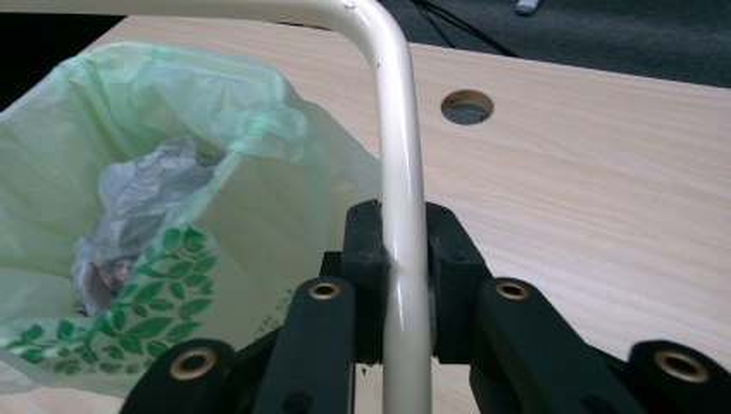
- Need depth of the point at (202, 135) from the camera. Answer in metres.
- 0.205 m
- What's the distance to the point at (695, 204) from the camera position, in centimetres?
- 27.1 cm
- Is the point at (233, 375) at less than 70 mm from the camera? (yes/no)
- Yes
